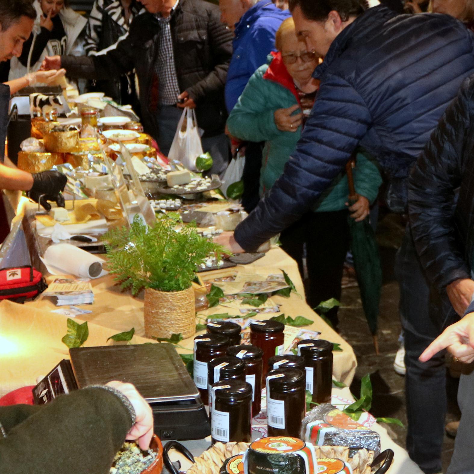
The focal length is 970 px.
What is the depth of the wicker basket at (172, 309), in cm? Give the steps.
Edges: (143, 312), (195, 312)
Real span ≈ 13.0 cm
Span in pixels = 195 - 143 = 52 px
Depth = focal length × real span / span in pixels = 970 × 13.0 / 52 = 242.5 cm
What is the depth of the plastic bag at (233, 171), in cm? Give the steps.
Edges: (236, 150), (232, 198)
Real span ≈ 26.8 cm
Span in pixels = √((236 - 232)² + (198 - 150)²) = 48 px
Depth = focal length × real span / span in pixels = 970 × 26.8 / 48 = 541.6 cm
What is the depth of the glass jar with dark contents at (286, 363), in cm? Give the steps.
Edges: (269, 363), (304, 361)
Real span ≈ 7.1 cm
Span in pixels = √((304 - 269)² + (363 - 361)²) = 35 px
Depth = focal length × real span / span in pixels = 970 × 7.1 / 35 = 196.8 cm
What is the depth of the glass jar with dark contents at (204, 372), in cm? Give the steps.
Edges: (226, 335), (202, 403)
Real span ≈ 14.7 cm
Span in pixels = √((226 - 202)² + (403 - 335)²) = 72 px
Depth = focal length × real span / span in pixels = 970 × 14.7 / 72 = 198.0 cm
